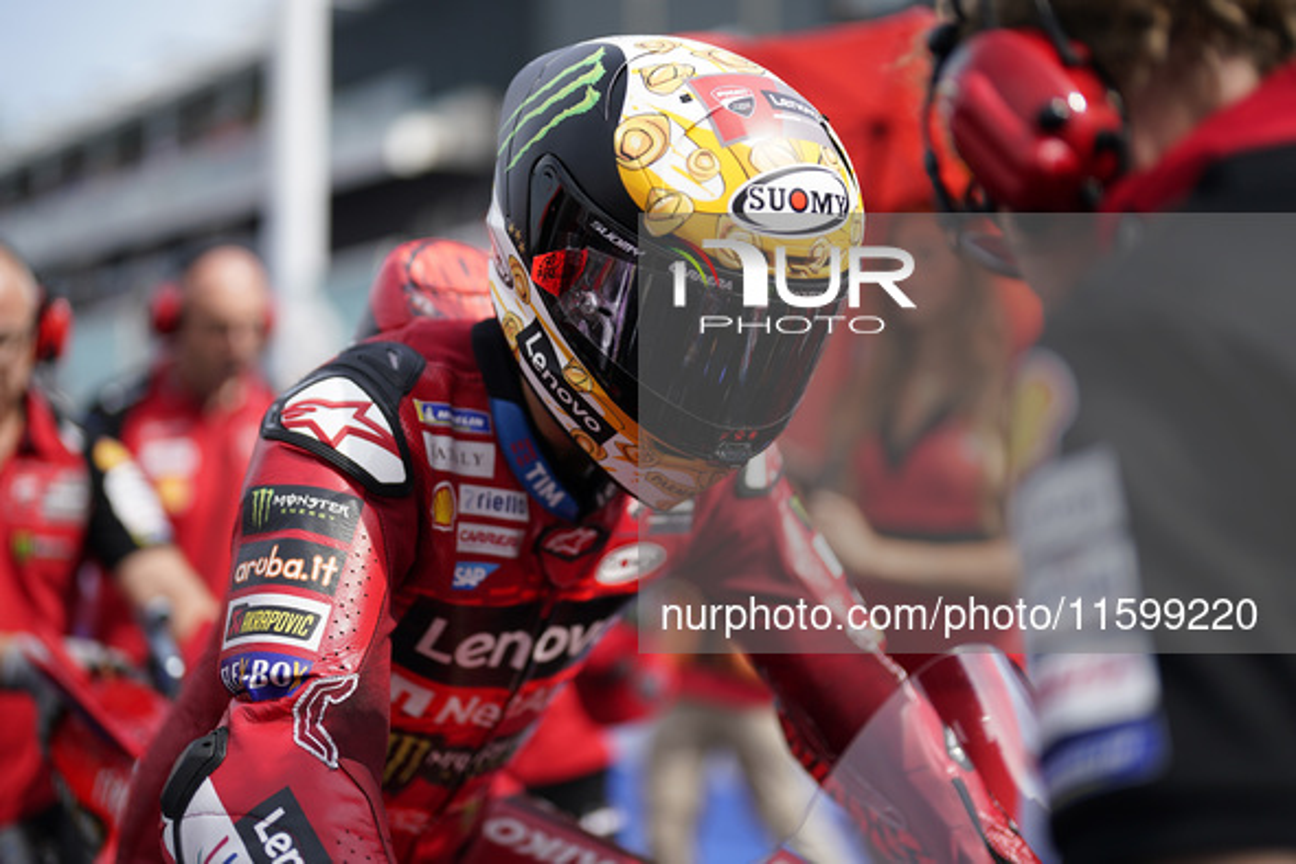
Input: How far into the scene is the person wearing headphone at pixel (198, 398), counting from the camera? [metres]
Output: Roughly 3.38 m from the viewpoint.
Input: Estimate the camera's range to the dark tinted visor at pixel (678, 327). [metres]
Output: 1.35 m from the camera.
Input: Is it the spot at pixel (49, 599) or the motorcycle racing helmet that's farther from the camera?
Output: That's the spot at pixel (49, 599).
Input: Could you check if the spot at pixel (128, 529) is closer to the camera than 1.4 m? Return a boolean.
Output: False
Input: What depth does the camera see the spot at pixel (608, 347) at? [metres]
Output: Approximately 1.41 m.
